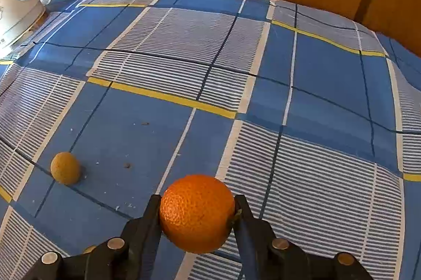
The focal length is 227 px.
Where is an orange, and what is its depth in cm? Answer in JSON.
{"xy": [198, 212], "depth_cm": 9.5}
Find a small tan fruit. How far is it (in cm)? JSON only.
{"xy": [65, 167], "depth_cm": 15.8}
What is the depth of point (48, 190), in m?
0.17
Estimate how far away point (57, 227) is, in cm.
15.1
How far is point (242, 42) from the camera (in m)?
0.23
